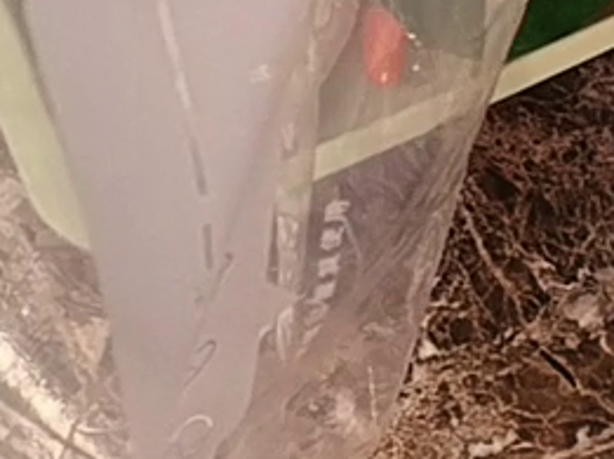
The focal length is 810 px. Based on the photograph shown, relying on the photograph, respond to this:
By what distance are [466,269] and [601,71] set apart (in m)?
0.075

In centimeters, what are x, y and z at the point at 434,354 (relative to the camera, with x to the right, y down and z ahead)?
(3.9, 3.8, 24.2)

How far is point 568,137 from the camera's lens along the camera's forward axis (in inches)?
9.58

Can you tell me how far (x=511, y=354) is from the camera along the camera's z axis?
0.799 ft

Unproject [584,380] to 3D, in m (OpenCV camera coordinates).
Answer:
(0.089, 0.048, 0.245)

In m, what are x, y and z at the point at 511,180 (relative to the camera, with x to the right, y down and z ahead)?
(0.063, -0.014, 0.243)

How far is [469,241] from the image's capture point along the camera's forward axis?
9.54 inches

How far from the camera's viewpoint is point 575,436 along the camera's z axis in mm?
245

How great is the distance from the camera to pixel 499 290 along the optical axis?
243mm

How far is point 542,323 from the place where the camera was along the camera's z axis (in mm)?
244

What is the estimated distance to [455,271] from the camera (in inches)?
9.54

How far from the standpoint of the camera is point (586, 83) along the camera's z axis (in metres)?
0.243

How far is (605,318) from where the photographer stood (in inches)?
9.64
